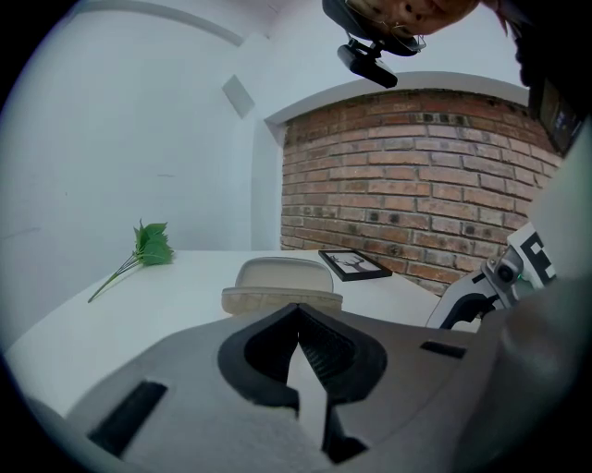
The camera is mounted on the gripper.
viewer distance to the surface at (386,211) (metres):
0.48
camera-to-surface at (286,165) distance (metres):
0.76
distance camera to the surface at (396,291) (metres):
0.26
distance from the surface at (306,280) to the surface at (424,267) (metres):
0.49
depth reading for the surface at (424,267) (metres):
0.40
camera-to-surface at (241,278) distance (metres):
0.23
